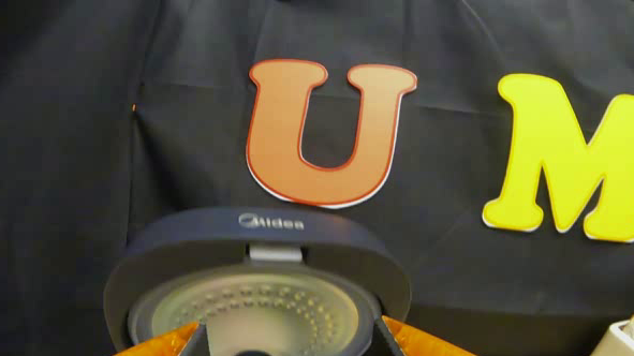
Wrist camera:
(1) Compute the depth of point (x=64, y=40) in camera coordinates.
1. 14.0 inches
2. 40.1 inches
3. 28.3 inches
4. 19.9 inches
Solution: 4.
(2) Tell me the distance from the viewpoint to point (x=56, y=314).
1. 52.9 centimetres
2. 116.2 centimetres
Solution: 1.
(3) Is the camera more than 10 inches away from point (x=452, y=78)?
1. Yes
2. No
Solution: 1.
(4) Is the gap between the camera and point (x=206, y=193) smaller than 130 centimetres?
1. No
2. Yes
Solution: 2.
